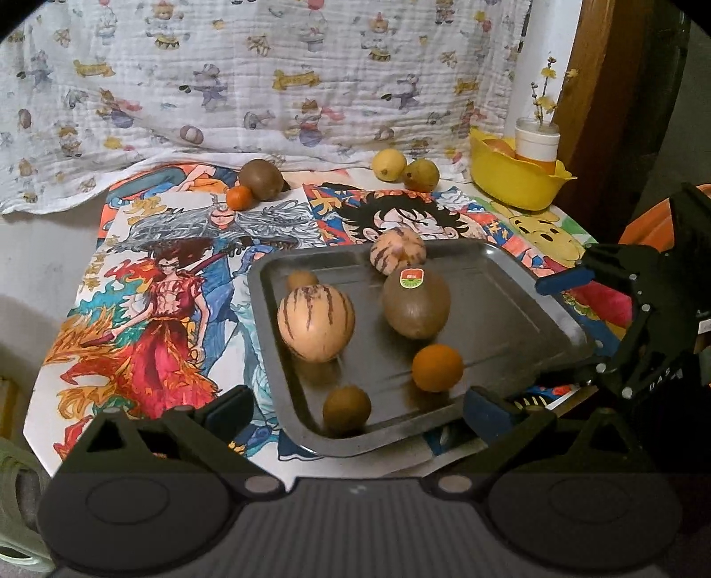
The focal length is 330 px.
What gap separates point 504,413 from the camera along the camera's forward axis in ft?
0.33

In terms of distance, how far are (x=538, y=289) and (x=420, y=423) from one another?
0.18 meters

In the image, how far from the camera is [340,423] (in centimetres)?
18.6

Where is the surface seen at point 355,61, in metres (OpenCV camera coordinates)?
(-0.006, -0.372, 0.393)

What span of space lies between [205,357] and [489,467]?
0.689ft

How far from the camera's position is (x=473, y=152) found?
0.54 metres

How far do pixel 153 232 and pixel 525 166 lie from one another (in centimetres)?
53.7

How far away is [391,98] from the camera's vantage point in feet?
1.50

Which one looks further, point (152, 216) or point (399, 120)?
point (399, 120)

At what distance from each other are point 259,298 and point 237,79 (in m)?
0.34

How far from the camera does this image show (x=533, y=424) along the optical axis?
8.1 centimetres

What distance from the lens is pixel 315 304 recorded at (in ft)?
0.69

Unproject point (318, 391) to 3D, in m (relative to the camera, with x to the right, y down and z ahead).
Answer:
(-0.027, 0.055, 0.217)

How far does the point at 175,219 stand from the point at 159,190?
8.3 centimetres

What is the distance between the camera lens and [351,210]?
16.42 inches

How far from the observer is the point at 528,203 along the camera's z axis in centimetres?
51.4

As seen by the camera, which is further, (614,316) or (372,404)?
(614,316)

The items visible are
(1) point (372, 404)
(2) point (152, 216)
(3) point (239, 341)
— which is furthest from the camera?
(2) point (152, 216)

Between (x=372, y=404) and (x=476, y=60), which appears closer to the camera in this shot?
(x=372, y=404)

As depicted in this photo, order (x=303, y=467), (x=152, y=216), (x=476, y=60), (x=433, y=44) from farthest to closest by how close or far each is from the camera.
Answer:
(x=476, y=60) → (x=433, y=44) → (x=152, y=216) → (x=303, y=467)

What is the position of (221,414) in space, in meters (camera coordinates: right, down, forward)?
(-0.047, 0.036, 0.102)

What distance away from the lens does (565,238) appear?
0.49 m

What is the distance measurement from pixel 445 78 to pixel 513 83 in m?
0.18
